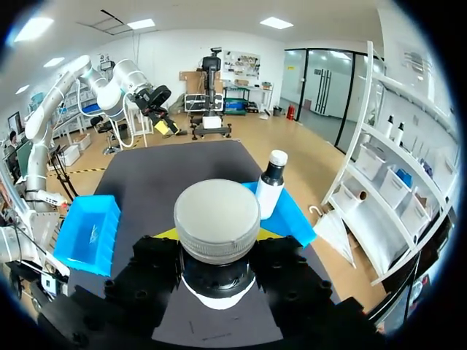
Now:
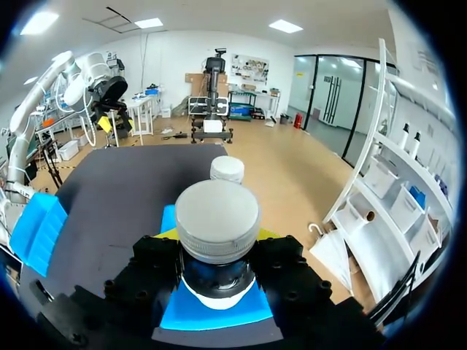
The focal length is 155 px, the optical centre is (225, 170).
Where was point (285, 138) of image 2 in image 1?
[280, 129]
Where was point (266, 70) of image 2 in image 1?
[258, 65]
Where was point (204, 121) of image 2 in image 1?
[203, 118]
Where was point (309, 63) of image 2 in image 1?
[300, 56]
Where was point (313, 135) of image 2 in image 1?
[306, 125]
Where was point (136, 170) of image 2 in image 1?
[175, 165]
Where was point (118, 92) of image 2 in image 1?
[162, 98]
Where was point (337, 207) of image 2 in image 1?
[333, 190]
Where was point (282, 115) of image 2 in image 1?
[275, 107]
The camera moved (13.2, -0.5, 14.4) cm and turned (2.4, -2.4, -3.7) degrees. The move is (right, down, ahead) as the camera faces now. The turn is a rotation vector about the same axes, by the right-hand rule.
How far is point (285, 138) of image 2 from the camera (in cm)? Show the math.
In image 1: (280, 129)
Lens distortion: too large to triangulate
Depth by eye ≈ 303.2 cm
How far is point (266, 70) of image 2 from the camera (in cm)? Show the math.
In image 1: (258, 65)
Lens distortion: too large to triangulate
Depth by eye ≈ 365.0 cm
